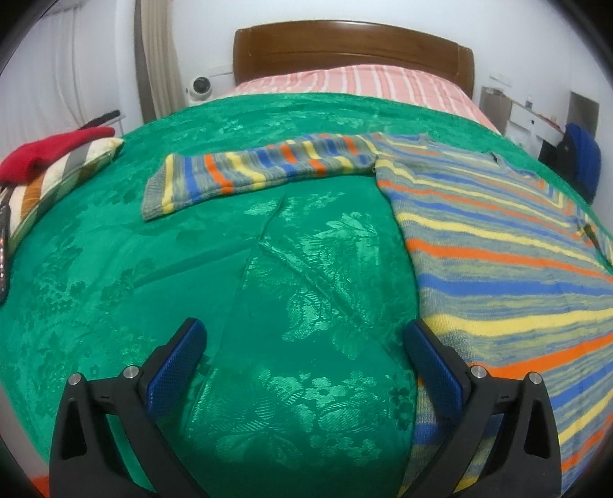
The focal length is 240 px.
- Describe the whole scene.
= A bedroom is seen from just above a bed with a shiny green, floral-patterned cover, and a striped knitted garment is spread out on it. Behind it are a pink and white striped pillow or cloth and a brown wooden headboard, with a red cloth on a striped cushion to the left. Two dark gripper fingers with blue pads reach in from the bottom of the view.
- Give me the range from the camera to the point at (365,277). Report lengths in mm. Digits only.
= 126
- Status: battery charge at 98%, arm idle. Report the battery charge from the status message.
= The battery charge is 98%.
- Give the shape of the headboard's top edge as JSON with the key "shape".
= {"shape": "gently arched"}
- please estimate depth for the striped sweater at (498,249)
Report lengths in mm. Digits only.
= 131
- what is distance of the green bedspread at (268,307) to the camera
Report lengths in mm. Digits only.
= 113
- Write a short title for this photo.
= Striped Knitwear on a Bed
- Report the depth value at the point at (184,69). Report lengths in mm. Digits only.
= 1509
